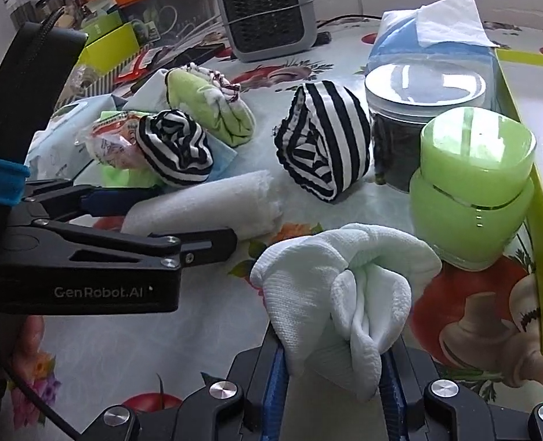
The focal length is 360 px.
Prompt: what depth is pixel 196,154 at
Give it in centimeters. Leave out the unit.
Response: 22.5

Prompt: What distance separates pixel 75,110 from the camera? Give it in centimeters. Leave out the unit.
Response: 34.2

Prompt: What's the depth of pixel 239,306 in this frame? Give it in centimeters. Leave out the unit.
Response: 17.4

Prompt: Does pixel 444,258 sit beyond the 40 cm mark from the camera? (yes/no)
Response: no

